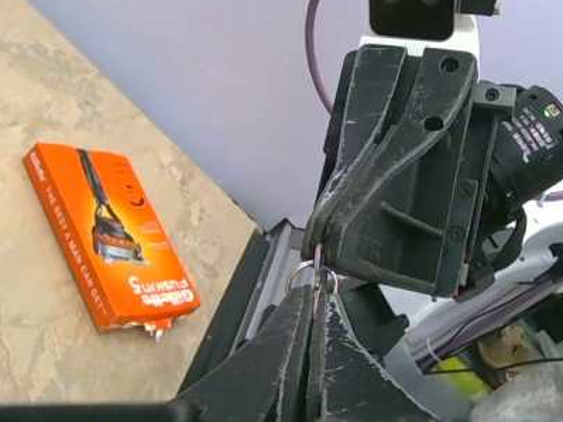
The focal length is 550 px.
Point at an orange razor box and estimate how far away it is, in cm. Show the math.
Position in the image: (133, 281)
Edges: (71, 146), (158, 335)
Span in the image = √((158 − 71)² + (335 − 146)²) = 208 px
Actual span ≈ 19.0 cm
Depth = focal length × actual span / span in the image = 550 × 19.0 / 208 = 50.2 cm
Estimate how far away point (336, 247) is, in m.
0.156
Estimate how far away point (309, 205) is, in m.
0.778
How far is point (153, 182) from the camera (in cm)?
61.0
